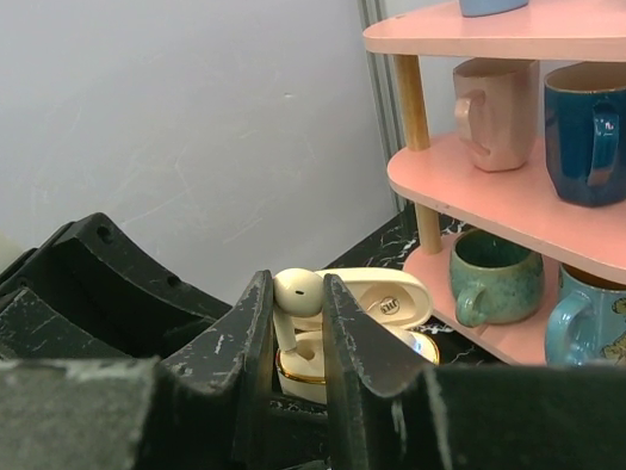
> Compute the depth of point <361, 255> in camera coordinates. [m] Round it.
0.78 m
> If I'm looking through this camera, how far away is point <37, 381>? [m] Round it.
0.03 m
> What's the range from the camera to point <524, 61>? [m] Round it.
0.45 m
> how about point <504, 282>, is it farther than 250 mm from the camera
Yes
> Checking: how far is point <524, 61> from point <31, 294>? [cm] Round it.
47 cm
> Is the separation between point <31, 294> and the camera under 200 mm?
Yes
